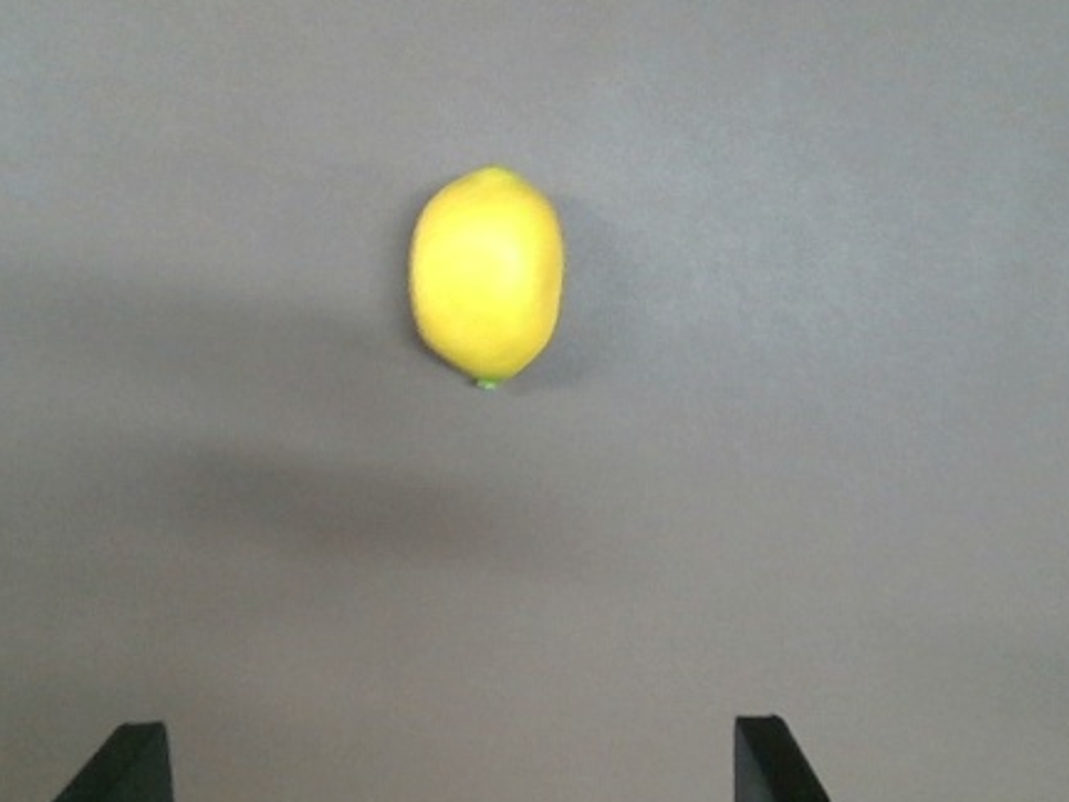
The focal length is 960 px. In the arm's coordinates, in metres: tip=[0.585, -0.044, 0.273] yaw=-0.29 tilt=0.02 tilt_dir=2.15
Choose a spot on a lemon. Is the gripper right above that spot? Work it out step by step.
Lemon: pixel (488, 236)
Where the gripper would land: (499, 453)
Gap right in the image ~ -0.001 m
Gap up in the image ~ 0.095 m
Image right, in the arm's axes = (cos(yaw), sin(yaw)) = (cos(-0.29), sin(-0.29)) = (0.958, -0.286)
Image up, in the arm's axes = (-sin(yaw), cos(yaw)) = (0.286, 0.958)
Move = gap right * image right + gap up * image up = -0.001 * (0.958, -0.286) + 0.095 * (0.286, 0.958) = (0.026, 0.091) m
Goal = tip + move = (0.585, -0.044) + (0.026, 0.091) = (0.611, 0.047) m
Distance to move = sqrt(0.026**2 + 0.091**2) = 0.095 m
Lined up (within 0.02 m)? 0.095 >= 0.02, so no
